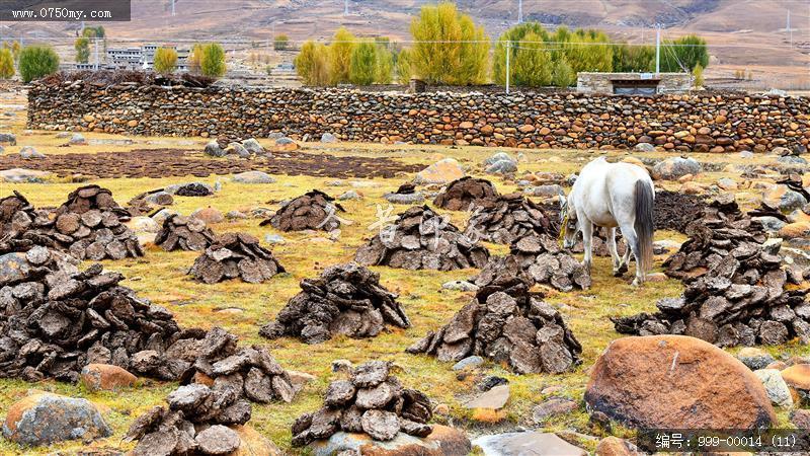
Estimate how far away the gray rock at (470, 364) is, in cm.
936.7
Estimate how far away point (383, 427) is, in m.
7.078
